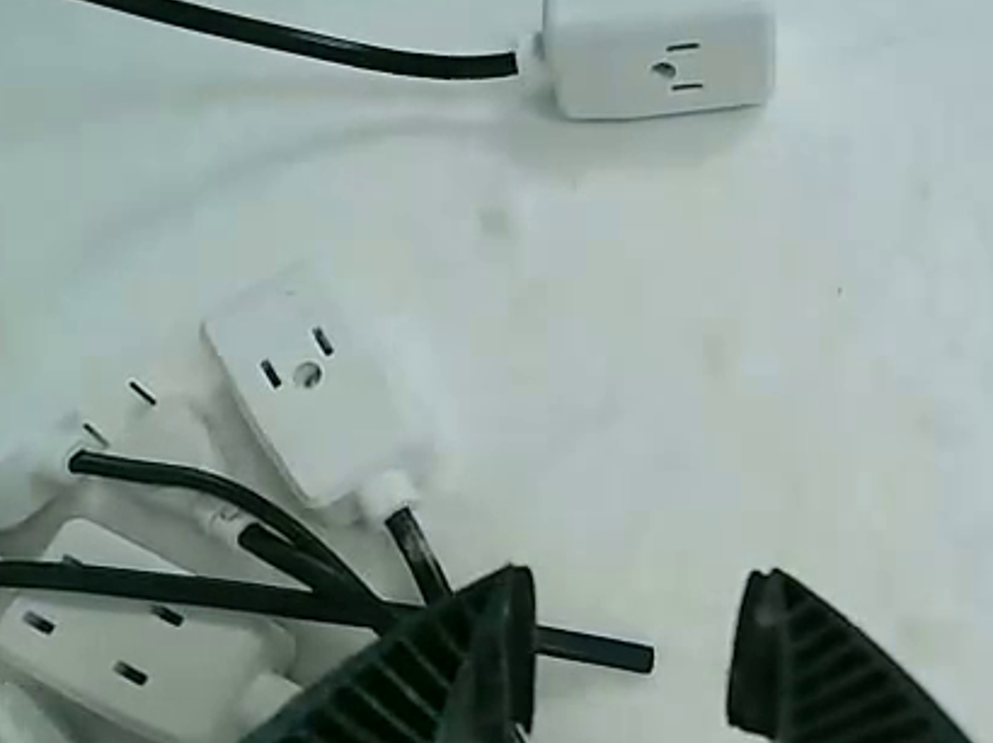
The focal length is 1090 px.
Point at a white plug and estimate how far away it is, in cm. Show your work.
Location: (320, 398)
Edges: (259, 441), (381, 365)
Size in the image = sqrt((381 - 259)^2 + (441 - 365)^2) = 144 px
Physical size ≈ 2.7 cm
Distance from the camera = focal length * physical size / size in the image = 1090 * 2.7 / 144 = 20.4 cm
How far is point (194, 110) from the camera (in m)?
0.266
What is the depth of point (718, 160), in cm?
24.3
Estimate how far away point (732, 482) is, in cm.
21.3
